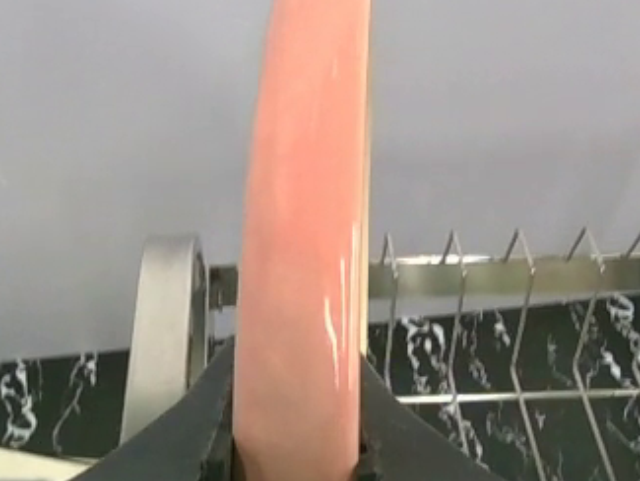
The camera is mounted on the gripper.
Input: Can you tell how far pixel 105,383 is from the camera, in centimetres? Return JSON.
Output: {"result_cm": 72.8}
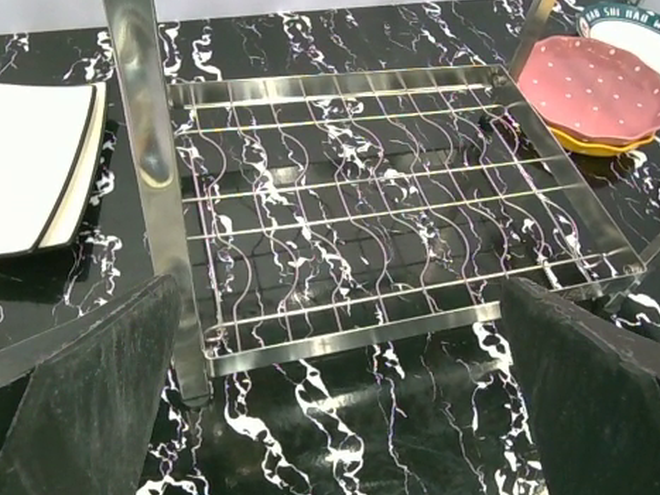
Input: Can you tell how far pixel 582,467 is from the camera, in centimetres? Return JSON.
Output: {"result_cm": 10.2}
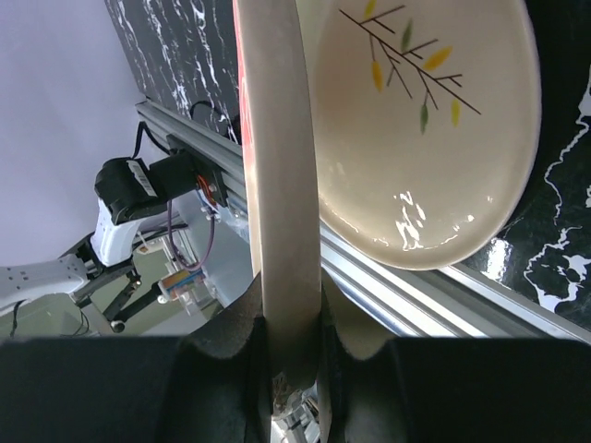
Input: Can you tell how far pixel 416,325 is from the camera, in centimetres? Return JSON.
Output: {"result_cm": 28.0}
